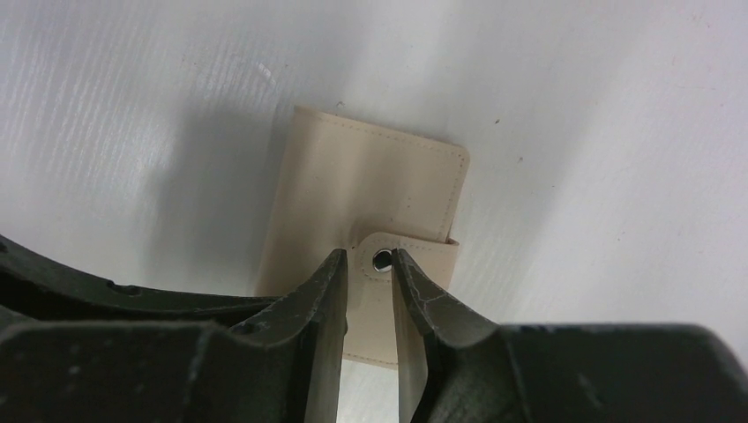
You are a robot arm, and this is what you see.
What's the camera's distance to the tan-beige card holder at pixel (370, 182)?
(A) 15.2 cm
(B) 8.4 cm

A

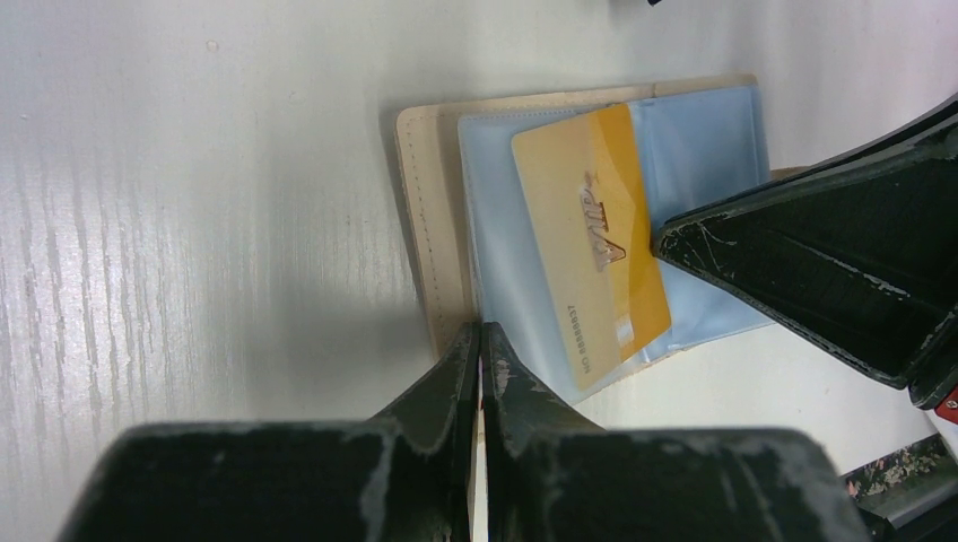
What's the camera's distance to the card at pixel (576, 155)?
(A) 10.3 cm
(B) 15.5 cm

B

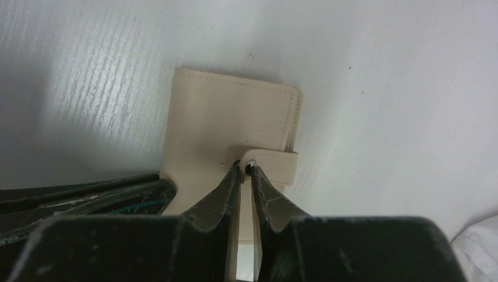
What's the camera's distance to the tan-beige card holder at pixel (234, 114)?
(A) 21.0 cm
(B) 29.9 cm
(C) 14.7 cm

C

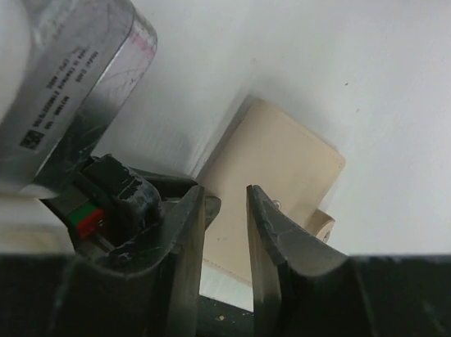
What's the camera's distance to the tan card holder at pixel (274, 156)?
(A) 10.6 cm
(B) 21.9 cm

B

